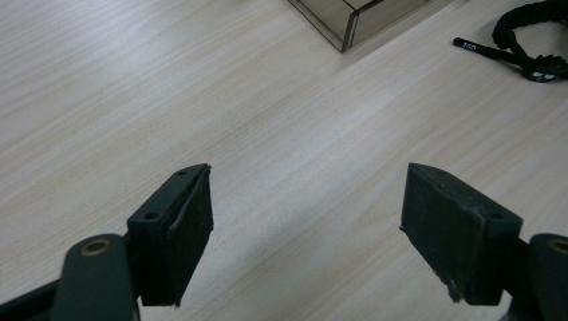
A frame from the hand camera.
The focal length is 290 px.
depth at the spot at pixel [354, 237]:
14 centimeters
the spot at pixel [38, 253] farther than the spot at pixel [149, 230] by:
8 centimeters
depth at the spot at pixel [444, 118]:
16 centimeters
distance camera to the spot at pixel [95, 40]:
19 centimeters
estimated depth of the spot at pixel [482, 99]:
17 centimeters
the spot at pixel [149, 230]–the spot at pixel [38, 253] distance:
12 centimeters
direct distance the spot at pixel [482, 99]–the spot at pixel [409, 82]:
4 centimeters
